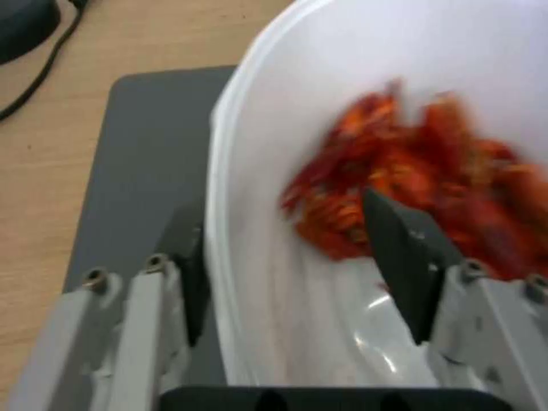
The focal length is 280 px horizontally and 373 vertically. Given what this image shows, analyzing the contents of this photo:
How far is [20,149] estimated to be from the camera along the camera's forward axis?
0.778ft

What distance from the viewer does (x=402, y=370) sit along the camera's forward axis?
15.1 cm

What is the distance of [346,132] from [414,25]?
0.213 ft

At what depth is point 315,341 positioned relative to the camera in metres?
0.158

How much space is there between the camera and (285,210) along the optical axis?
17.1 cm

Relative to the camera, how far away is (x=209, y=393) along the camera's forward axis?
0.053 metres

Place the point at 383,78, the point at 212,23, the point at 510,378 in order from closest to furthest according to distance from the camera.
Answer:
the point at 510,378 → the point at 383,78 → the point at 212,23

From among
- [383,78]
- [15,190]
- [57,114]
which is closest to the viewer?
[383,78]

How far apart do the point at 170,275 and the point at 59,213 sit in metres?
0.182

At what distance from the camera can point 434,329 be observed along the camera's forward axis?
89 mm

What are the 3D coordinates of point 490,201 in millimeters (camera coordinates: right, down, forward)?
(125, -2, 161)

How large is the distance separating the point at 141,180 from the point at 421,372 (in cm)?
21.7

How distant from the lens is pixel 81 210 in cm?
20.6

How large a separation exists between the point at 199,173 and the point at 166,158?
0.105 feet

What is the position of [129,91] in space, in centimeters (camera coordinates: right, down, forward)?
(-14.6, -8.6, 27.6)

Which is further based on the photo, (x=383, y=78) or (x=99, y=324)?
(x=383, y=78)

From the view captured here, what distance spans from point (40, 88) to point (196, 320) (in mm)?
307

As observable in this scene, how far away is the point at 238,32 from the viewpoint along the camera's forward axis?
0.338 m

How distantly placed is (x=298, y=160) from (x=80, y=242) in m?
0.159

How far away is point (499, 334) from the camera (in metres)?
0.065

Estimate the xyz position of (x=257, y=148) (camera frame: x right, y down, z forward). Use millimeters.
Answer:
(-10, -24, 152)

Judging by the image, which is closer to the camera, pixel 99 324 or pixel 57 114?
pixel 99 324

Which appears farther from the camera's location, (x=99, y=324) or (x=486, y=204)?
(x=486, y=204)
